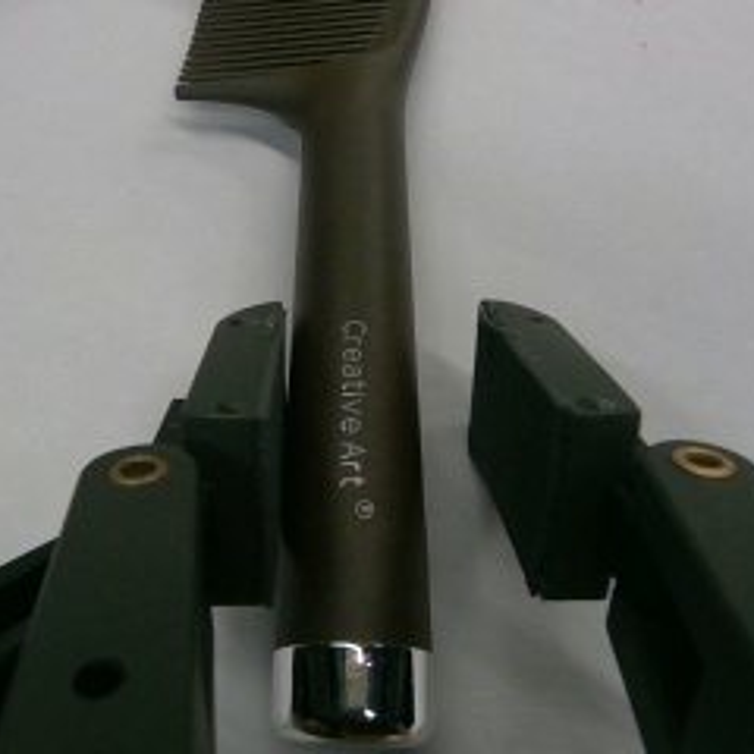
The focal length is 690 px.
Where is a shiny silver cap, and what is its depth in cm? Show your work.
Position in the image: (350, 686)
Endpoints: (274, 694), (425, 694)
Span in the image = 425 - 274 = 151 px
Physical span ≈ 1.7 cm
Distance = focal length · physical span / span in the image = 690 · 1.7 / 151 = 7.8 cm
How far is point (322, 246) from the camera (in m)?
0.099
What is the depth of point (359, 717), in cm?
7.5
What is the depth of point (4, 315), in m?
0.120
